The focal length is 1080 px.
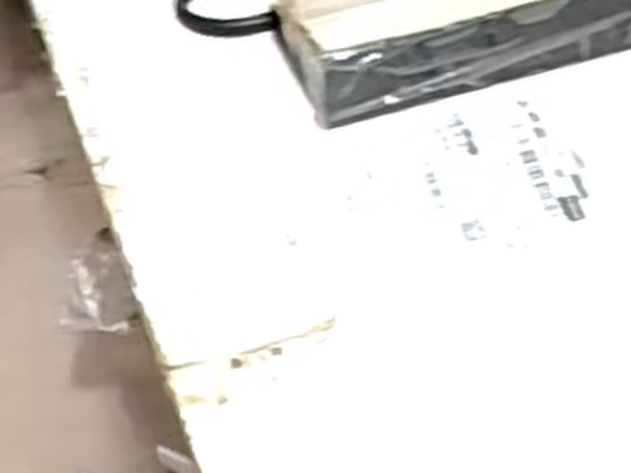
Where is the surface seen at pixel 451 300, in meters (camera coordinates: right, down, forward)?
(0.070, 0.033, 0.553)

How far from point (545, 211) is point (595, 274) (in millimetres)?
44

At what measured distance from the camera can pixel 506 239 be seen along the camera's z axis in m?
0.57

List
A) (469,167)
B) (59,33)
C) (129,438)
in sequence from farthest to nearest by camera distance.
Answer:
(129,438)
(59,33)
(469,167)

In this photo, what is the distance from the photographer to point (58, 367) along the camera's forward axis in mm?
1488

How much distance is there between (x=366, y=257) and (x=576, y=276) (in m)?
0.11

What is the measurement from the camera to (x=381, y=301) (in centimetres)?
55.7

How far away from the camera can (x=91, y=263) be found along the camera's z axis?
1261 mm

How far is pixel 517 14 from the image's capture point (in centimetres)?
60.6

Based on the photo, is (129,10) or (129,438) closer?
(129,10)

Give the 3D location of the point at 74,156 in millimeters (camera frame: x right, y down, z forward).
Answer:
(-380, -126, 1696)

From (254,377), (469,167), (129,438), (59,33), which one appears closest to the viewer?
(254,377)

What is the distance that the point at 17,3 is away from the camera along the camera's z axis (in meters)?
2.03

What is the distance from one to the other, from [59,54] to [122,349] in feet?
2.66

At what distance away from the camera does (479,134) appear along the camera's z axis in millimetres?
618

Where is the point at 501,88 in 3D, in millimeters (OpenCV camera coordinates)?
(111, -88, 644)

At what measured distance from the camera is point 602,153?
1.984ft

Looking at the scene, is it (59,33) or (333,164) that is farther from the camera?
(59,33)

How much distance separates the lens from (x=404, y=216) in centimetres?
58.3

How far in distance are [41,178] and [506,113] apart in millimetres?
1193

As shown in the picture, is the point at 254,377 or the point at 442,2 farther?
the point at 442,2

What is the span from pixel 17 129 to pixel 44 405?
0.53 meters

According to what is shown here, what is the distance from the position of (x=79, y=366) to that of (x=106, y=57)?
2.827ft
